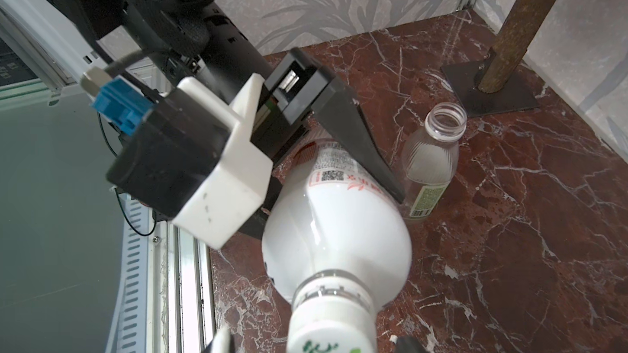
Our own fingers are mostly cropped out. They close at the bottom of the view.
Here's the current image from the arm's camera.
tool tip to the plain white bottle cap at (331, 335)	1 centimetre
